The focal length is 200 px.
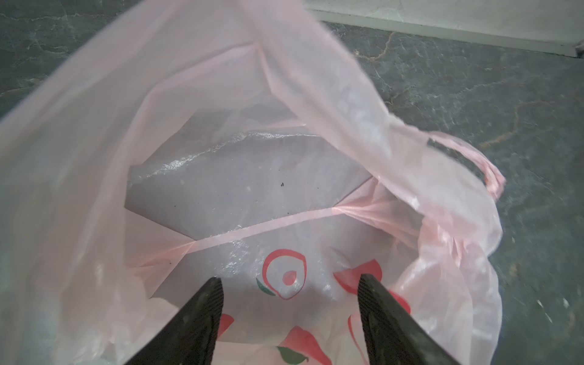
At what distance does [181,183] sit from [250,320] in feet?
0.523

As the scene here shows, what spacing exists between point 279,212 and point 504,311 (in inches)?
12.99

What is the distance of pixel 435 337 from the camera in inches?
6.71

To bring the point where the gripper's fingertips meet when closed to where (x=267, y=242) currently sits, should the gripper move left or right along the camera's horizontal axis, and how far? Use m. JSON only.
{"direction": "left", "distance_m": 0.026}

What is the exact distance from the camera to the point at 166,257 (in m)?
0.216

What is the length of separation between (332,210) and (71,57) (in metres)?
0.346

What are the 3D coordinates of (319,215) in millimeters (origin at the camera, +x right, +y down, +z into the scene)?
(36, 44, 251)

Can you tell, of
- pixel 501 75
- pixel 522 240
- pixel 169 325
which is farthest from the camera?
pixel 501 75

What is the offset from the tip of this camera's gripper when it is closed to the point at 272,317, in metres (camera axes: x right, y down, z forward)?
(-0.019, 0.093, 0.129)

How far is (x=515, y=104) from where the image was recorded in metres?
0.341

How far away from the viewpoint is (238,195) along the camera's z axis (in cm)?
24.1

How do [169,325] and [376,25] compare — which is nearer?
[169,325]

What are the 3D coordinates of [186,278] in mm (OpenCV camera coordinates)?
(-110, 100, 216)

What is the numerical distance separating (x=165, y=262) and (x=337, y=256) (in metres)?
0.191

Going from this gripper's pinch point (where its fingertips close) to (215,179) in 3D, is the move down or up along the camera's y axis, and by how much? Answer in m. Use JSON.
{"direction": "up", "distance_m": 0.048}

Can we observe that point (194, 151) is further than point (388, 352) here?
Yes

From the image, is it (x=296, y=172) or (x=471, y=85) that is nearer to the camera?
(x=296, y=172)

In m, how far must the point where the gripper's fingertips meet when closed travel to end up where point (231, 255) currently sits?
0.152

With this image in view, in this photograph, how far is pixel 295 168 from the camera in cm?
25.7

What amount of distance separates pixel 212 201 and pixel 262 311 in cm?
12.6

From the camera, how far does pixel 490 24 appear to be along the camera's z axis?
1.204ft

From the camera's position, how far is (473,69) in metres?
0.338

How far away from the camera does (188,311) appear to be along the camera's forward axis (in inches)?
2.78

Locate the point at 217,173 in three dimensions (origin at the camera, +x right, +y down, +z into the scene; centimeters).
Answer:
(-8.6, -0.4, 24.0)

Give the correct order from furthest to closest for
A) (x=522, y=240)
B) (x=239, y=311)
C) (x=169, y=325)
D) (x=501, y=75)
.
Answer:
(x=501, y=75) → (x=522, y=240) → (x=239, y=311) → (x=169, y=325)

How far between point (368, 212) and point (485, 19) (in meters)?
0.413

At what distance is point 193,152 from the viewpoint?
0.238m
